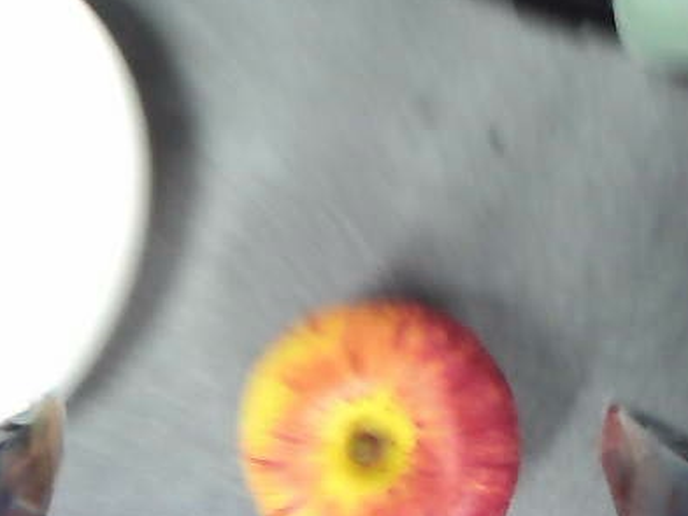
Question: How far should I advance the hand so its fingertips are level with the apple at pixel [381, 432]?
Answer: 1.8 inches.

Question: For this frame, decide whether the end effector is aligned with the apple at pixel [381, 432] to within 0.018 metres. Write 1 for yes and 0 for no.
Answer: 0

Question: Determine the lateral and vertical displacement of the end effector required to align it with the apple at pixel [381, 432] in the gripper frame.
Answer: Right: 0.4 inches; down: 1.3 inches.

